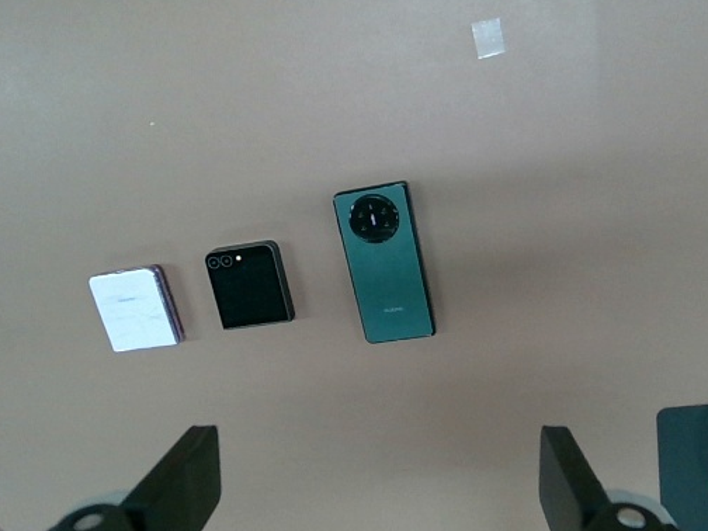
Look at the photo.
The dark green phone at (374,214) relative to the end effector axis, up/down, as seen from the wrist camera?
5.0 cm up in the tool frame.
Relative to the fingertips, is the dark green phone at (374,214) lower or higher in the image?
In the image, the dark green phone at (374,214) appears higher than the fingertips.
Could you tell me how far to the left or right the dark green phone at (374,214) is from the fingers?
2.8 cm left, more or less.
